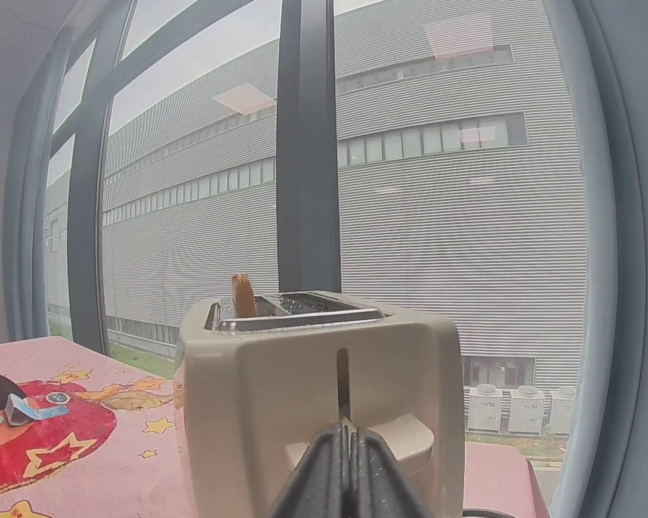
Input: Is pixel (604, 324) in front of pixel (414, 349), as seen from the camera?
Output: no
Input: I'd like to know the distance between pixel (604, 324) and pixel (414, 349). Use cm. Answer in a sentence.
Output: The 3D distance between pixel (604, 324) and pixel (414, 349) comes to 35.6 centimetres.
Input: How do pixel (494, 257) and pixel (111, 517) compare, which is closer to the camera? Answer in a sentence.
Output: Of pixel (111, 517) and pixel (494, 257), the one nearer the lens is pixel (111, 517).
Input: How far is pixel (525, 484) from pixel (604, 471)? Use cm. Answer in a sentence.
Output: A string stretched from pixel (525, 484) to pixel (604, 471) would measure 26.0 centimetres.
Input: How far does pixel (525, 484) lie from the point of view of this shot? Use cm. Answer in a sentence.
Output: Looking through the camera, pixel (525, 484) is about 18.4 centimetres away.
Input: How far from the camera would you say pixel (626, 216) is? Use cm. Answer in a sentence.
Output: By my estimate, pixel (626, 216) is 27.0 centimetres from the camera.
